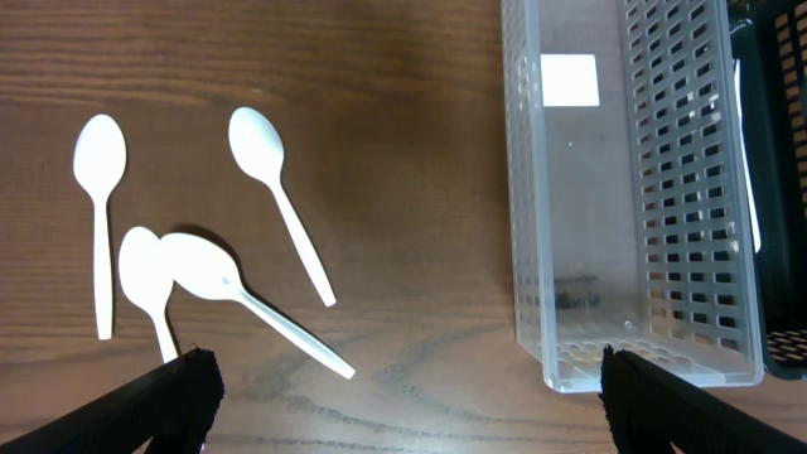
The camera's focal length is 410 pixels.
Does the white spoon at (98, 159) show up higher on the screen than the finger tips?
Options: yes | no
yes
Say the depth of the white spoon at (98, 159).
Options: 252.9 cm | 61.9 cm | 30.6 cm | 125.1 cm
30.6 cm
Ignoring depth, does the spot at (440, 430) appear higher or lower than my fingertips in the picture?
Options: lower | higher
lower
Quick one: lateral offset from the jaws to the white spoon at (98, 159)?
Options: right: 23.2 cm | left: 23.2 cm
left: 23.2 cm
